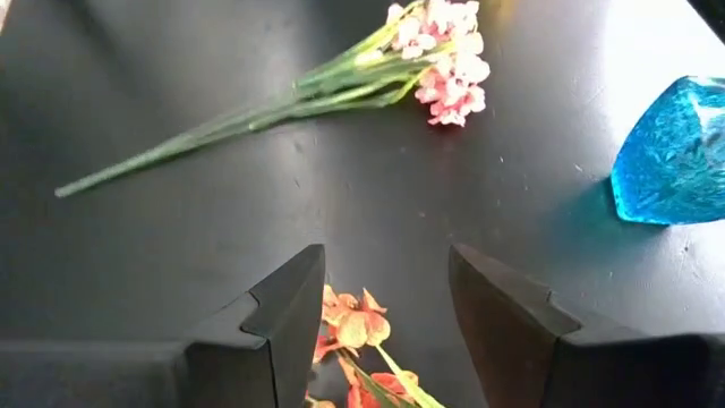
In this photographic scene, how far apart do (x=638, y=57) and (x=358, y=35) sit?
26.3 centimetres

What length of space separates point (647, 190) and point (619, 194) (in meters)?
0.04

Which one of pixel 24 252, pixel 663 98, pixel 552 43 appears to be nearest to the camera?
pixel 663 98

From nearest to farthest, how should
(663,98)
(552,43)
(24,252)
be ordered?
1. (663,98)
2. (24,252)
3. (552,43)

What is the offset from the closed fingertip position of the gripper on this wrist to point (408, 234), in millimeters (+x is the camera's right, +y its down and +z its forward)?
(24, 5, 164)

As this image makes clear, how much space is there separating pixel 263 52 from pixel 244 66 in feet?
0.08

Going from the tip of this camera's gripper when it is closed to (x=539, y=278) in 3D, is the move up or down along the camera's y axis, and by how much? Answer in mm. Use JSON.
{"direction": "down", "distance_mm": 34}

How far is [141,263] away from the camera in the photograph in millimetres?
270

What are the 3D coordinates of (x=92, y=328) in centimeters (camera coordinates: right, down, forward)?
(-18.5, 8.6, 25.1)

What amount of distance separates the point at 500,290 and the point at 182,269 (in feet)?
0.82

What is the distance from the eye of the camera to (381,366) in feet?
0.77

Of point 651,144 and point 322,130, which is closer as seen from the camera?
point 651,144

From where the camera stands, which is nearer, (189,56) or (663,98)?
(663,98)

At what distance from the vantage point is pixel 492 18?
14.47 inches

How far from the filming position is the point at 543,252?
0.26 m

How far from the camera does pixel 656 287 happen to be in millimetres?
250

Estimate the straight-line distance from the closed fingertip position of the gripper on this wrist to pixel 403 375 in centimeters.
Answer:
15.2

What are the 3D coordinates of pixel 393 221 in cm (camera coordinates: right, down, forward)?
(2.4, 1.4, 27.7)

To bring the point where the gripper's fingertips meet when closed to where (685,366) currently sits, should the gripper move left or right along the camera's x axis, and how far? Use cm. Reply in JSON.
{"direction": "right", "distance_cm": 2.3}

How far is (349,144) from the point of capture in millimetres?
309

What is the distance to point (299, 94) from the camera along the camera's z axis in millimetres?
320

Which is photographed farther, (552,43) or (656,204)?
(552,43)

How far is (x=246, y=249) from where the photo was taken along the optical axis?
0.890ft

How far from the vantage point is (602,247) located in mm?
264

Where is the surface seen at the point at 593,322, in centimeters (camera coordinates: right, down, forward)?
(4.0, 2.0, 6.2)

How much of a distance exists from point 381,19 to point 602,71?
0.21 metres

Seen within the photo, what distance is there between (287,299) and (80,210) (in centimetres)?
30.4
